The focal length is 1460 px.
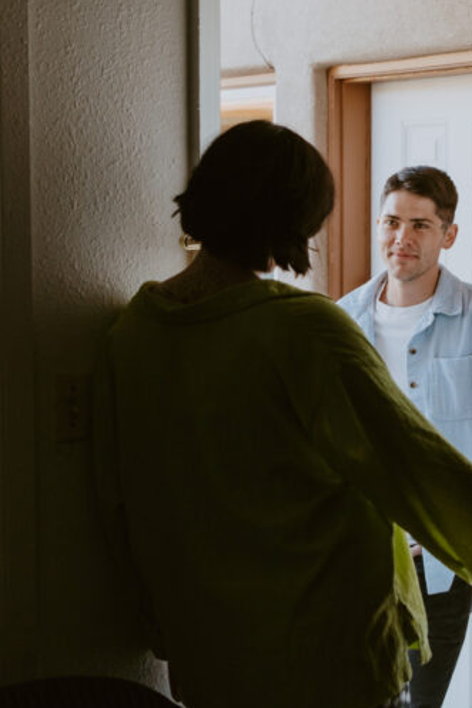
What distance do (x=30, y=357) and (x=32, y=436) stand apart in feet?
0.38

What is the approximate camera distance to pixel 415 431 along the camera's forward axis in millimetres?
1927

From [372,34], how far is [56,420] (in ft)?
6.76

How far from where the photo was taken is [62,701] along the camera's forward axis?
6.56 feet

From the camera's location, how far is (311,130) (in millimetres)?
4155

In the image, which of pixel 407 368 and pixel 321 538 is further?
pixel 407 368

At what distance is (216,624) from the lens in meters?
2.03

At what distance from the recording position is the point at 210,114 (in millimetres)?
2365

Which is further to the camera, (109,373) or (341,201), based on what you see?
(341,201)

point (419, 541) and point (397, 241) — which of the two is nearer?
point (419, 541)

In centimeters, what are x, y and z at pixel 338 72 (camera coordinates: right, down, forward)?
(28, -77, 408)

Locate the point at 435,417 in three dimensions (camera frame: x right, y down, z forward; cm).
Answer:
(43, 14, 315)

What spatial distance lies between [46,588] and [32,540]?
8cm

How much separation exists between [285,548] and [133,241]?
58cm

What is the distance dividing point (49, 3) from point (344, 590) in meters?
0.96

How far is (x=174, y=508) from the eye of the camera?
2.04 metres

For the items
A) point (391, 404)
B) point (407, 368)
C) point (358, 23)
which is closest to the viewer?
point (391, 404)

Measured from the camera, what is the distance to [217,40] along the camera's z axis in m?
2.37

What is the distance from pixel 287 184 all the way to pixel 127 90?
0.39m

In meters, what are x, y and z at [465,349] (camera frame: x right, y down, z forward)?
(0.50, -0.01, 3.15)

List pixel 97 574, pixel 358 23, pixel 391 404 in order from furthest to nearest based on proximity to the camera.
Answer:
1. pixel 358 23
2. pixel 97 574
3. pixel 391 404

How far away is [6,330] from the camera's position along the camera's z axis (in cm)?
216

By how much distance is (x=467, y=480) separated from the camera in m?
1.95
